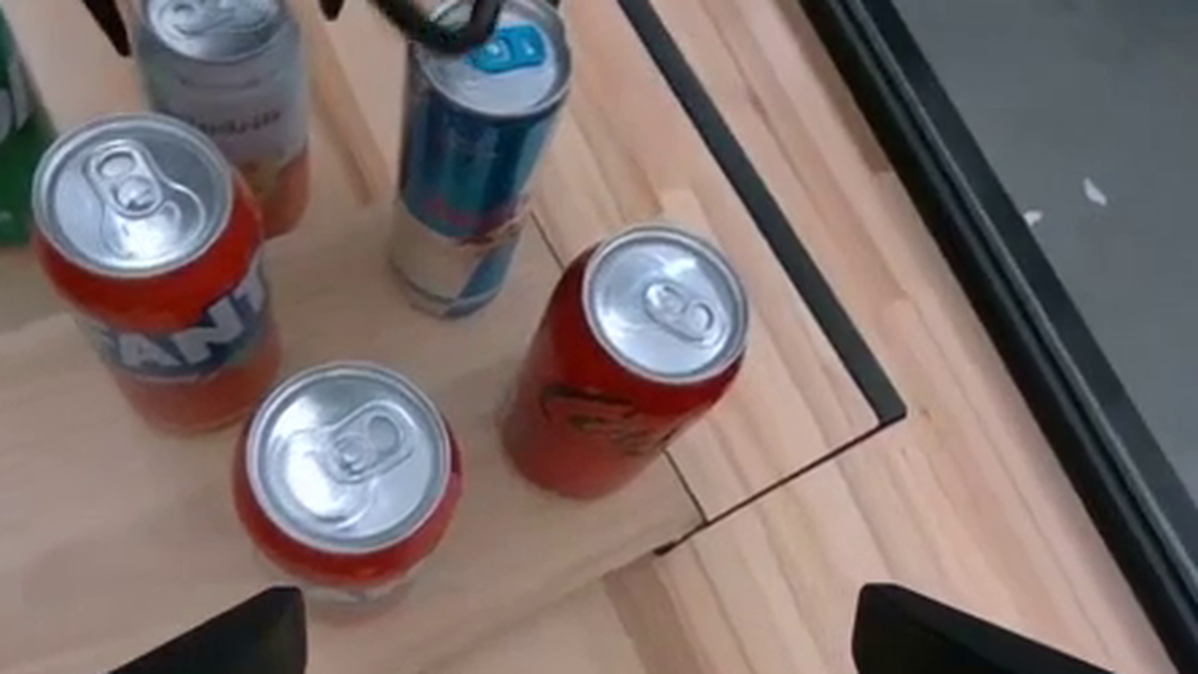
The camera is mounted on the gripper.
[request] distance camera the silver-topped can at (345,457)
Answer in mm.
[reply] approx. 238 millimetres
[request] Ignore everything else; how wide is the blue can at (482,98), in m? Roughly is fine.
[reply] approx. 0.05 metres
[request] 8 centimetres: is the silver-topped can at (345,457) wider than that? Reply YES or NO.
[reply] NO
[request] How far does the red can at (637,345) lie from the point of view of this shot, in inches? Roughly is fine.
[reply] approx. 10 inches
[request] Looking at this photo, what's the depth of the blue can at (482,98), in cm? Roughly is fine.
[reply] approx. 27 centimetres
